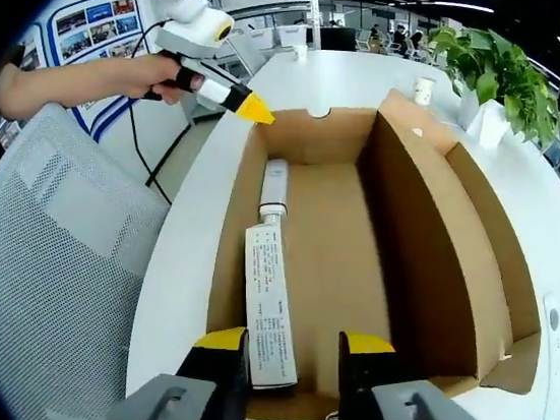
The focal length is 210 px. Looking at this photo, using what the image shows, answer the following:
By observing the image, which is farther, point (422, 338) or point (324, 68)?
point (324, 68)

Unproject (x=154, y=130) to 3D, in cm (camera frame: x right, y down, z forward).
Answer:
(-118.3, -77.2, 169.2)

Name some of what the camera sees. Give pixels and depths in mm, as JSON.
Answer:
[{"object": "open box", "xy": [367, 252], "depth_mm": 206}]

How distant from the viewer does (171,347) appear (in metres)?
0.17

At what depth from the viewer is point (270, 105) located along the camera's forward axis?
48.6cm

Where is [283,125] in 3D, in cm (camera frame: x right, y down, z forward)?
(0.3, -10.7, 25.8)

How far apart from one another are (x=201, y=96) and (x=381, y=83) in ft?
2.11

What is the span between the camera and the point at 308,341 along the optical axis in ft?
0.52

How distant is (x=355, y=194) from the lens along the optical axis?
0.849 ft

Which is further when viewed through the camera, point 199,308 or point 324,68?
point 324,68

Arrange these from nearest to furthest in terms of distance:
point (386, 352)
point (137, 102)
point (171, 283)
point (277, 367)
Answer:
point (386, 352), point (277, 367), point (171, 283), point (137, 102)

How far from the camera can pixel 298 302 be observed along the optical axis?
0.18 metres

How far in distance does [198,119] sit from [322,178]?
8.402ft

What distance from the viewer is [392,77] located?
0.65 m

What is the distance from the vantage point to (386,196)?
222 millimetres

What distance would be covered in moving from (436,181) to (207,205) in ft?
0.91

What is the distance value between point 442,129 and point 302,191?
236 mm

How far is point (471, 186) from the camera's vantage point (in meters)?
0.21
